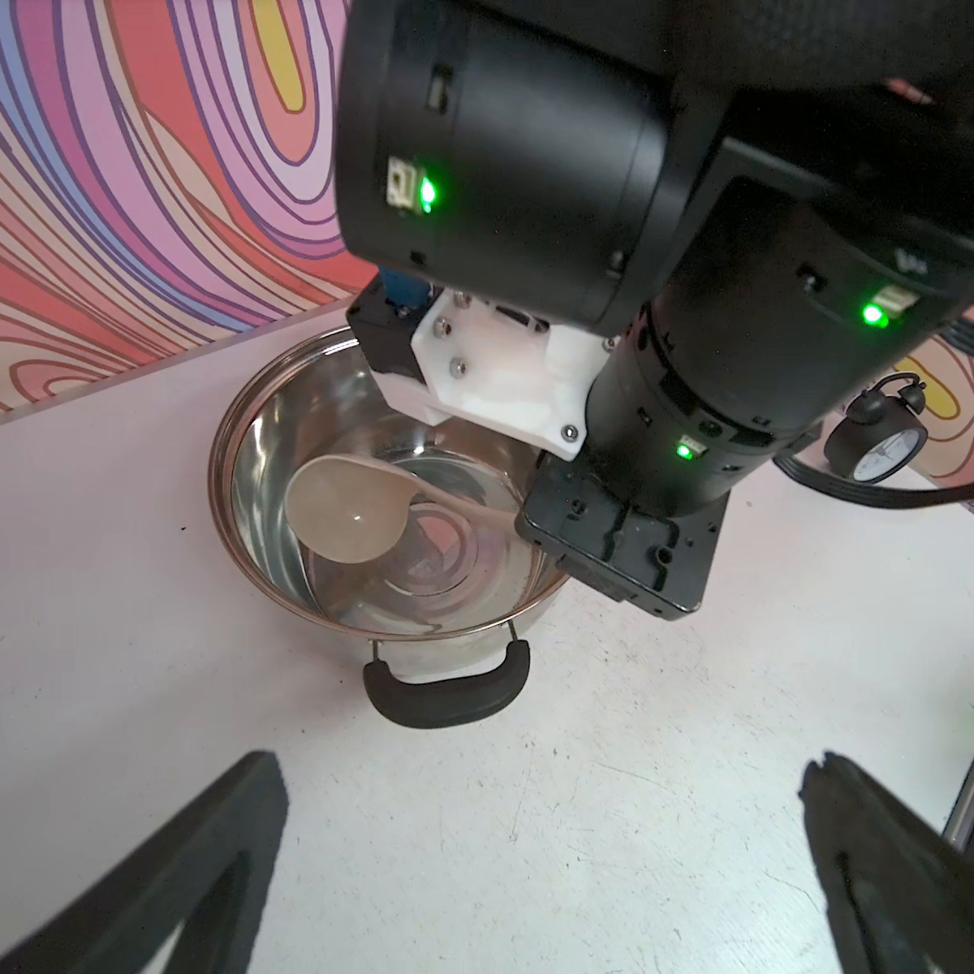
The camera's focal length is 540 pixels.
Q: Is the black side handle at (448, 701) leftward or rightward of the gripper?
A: left
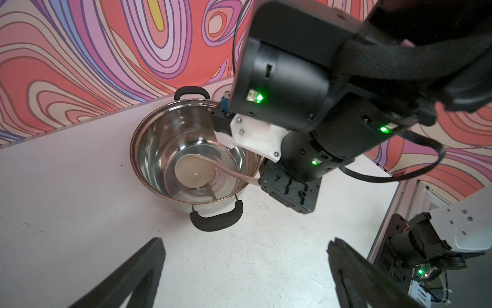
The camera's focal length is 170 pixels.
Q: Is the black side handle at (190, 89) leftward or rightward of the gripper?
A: left
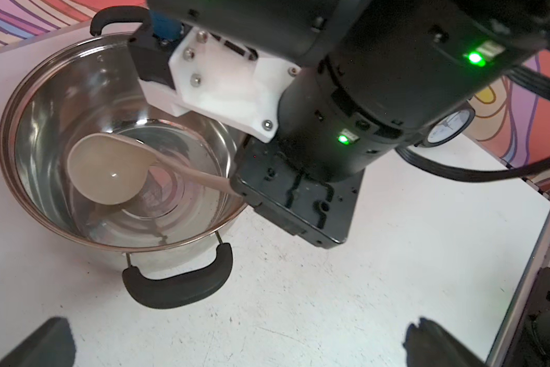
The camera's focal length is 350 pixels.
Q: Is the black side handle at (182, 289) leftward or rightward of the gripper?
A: left
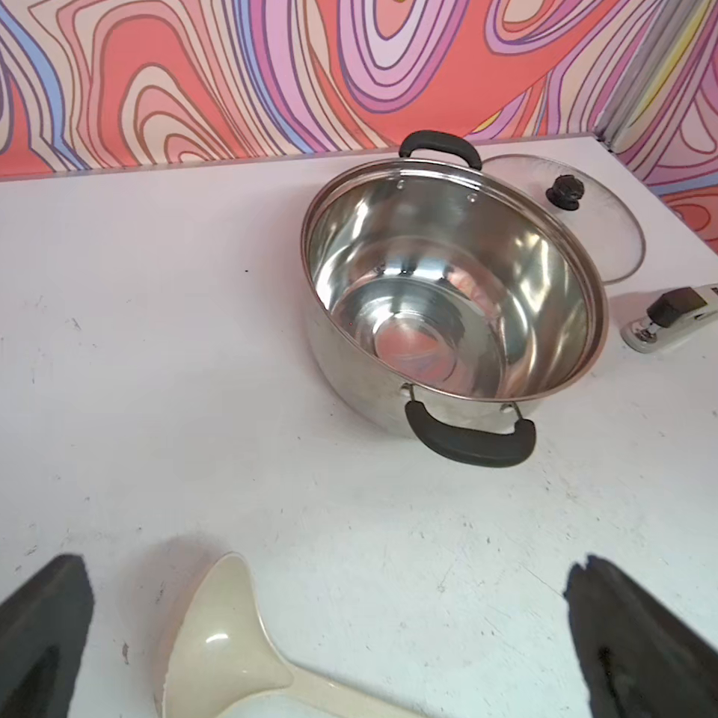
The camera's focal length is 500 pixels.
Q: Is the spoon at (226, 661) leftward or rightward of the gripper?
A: left
